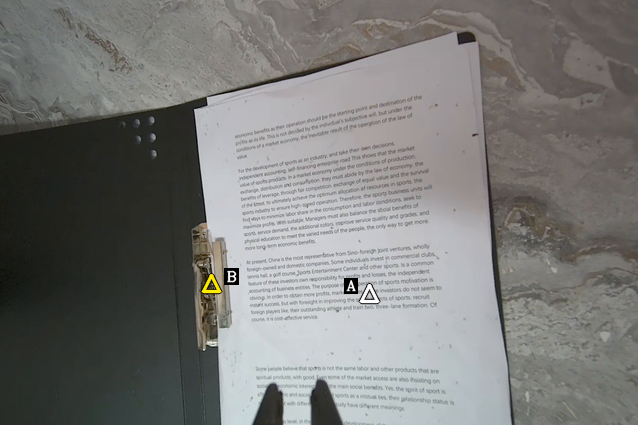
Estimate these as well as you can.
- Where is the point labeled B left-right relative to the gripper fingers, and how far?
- 69 millimetres to the left
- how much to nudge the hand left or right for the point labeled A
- 59 millimetres to the right
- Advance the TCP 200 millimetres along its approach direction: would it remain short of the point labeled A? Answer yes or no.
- No
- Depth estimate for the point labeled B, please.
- 253 millimetres
